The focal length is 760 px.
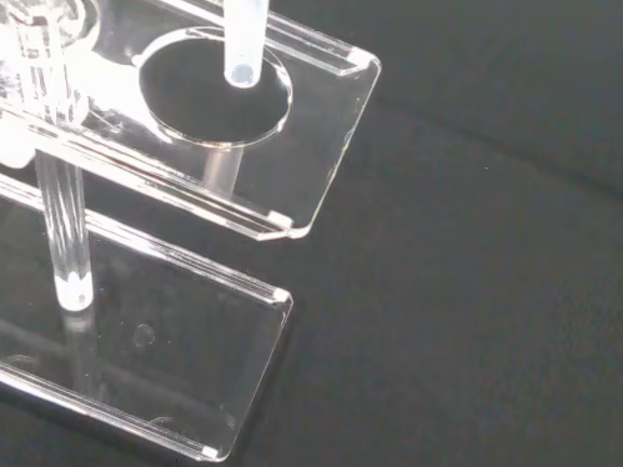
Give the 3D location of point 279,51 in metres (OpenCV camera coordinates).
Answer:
(-0.010, -0.057, 0.240)

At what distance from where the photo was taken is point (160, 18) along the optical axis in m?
0.239

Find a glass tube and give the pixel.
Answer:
(56, 190)

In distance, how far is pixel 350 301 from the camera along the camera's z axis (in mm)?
412

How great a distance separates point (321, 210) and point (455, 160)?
0.100 meters

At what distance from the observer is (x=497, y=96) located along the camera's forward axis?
1.708 ft

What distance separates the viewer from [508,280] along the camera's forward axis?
441 millimetres

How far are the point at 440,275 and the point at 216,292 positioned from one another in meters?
0.128

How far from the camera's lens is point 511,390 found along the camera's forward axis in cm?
40.3

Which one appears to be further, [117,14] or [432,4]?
[432,4]

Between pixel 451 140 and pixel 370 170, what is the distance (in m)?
0.064

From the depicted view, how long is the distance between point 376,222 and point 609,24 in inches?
11.10

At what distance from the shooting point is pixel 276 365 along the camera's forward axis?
384 millimetres

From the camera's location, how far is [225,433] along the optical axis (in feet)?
1.179

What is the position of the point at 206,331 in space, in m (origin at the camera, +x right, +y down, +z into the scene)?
(-0.053, 0.050, 0.385)

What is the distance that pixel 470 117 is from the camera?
0.505 m

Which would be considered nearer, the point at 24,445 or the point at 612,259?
the point at 24,445

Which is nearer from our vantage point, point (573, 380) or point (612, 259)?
point (573, 380)
